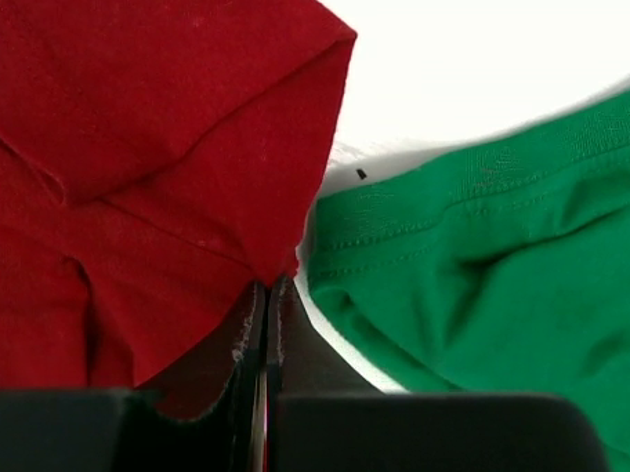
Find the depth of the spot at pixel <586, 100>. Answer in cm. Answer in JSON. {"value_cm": 19.3}
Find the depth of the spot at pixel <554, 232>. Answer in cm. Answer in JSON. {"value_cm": 18.9}
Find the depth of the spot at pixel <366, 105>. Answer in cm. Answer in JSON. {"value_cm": 17.6}
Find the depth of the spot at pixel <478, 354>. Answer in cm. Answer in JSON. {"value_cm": 18.4}
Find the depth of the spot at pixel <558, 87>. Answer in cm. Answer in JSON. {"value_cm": 18.9}
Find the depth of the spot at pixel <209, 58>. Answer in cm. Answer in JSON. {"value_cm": 13.1}
